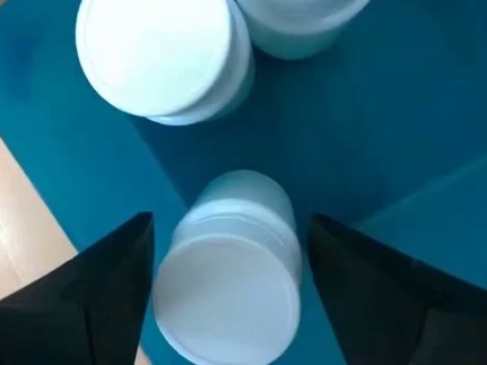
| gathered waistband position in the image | No gathered waistband in this image. |
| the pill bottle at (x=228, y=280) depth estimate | 7.9 centimeters. |
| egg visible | No. |
